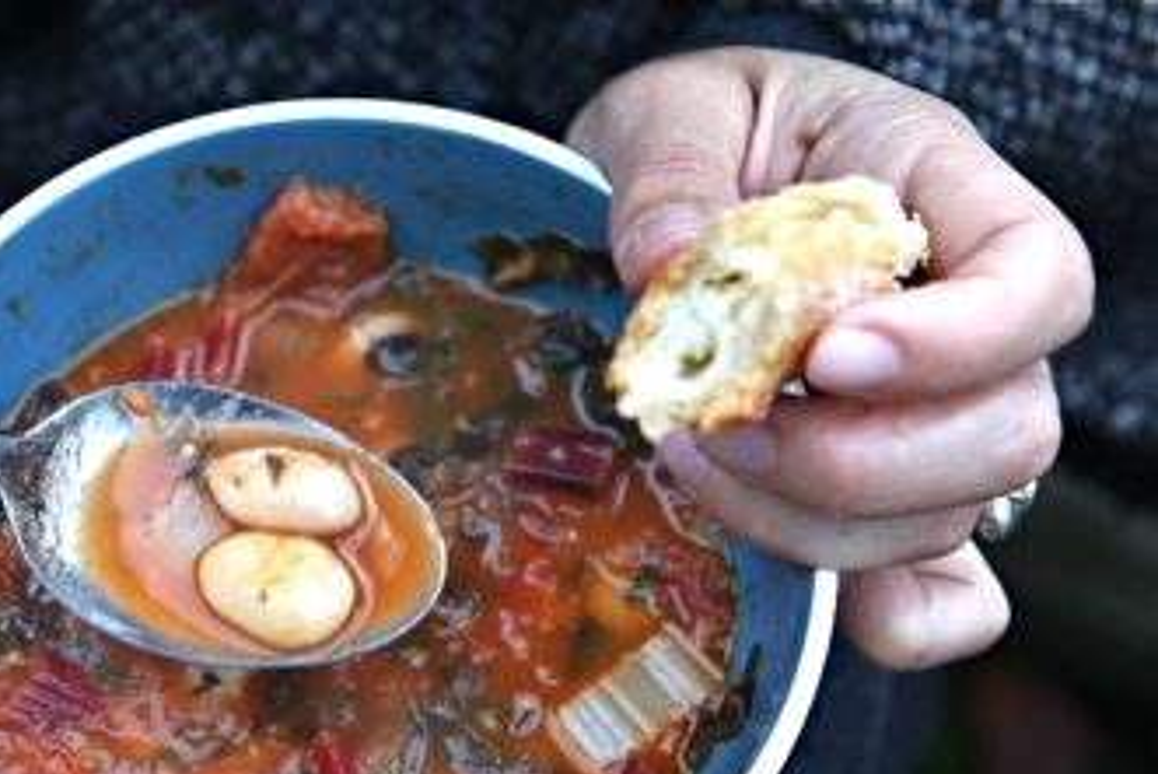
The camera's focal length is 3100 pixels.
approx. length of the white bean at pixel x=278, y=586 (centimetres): 2.4
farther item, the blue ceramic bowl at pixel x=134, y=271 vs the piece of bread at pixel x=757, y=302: blue ceramic bowl
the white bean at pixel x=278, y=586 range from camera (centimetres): 46.9
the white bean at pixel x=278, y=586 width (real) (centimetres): 1.7
